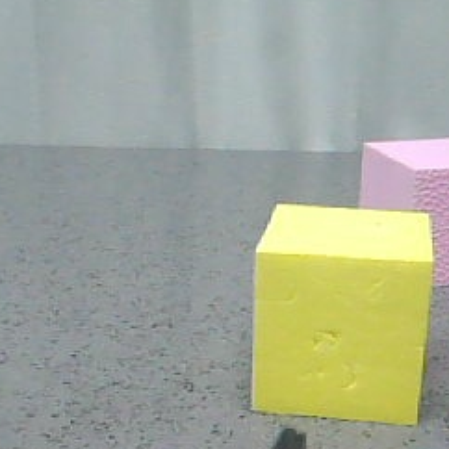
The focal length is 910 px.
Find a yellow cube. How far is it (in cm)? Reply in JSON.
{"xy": [344, 273], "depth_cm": 30.3}
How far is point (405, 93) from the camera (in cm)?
72.7
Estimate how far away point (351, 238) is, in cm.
31.8
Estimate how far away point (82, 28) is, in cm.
70.1
